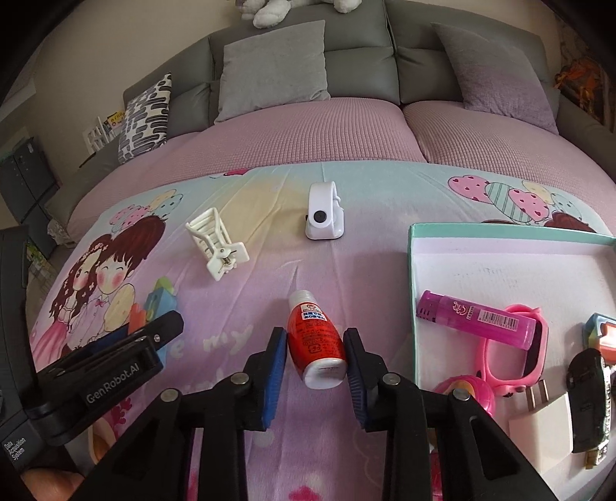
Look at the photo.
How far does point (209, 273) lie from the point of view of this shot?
Maybe 20.7 centimetres.
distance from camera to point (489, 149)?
Roughly 29.1 centimetres.
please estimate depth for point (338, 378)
Estimated at 10.4 centimetres.
